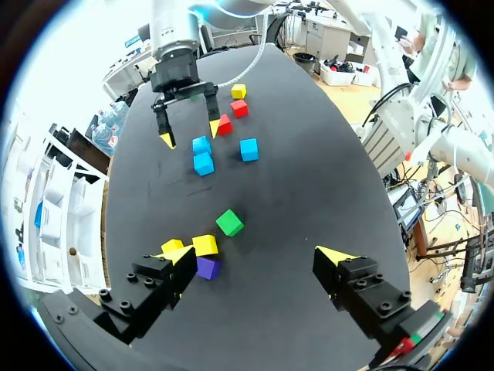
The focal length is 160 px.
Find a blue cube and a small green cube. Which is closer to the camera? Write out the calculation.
Blue cube: at (249, 151), depth: about 28.9 cm
Small green cube: at (230, 224), depth: about 24.6 cm
Compare the depths: 24.6 < 28.9
Closer to the camera: small green cube
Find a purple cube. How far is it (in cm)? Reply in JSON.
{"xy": [208, 268], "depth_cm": 22.2}
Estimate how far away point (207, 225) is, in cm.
27.7
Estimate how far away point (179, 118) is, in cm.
38.9
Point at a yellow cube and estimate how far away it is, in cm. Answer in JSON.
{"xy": [239, 90], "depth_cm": 36.2}
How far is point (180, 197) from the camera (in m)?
0.302
